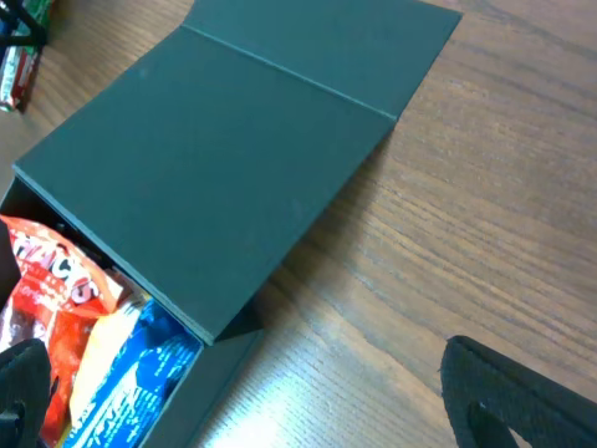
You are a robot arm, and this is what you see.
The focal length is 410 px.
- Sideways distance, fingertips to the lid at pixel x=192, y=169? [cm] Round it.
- left: 3 centimeters
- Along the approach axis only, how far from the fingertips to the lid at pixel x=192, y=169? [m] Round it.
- around 0.19 meters
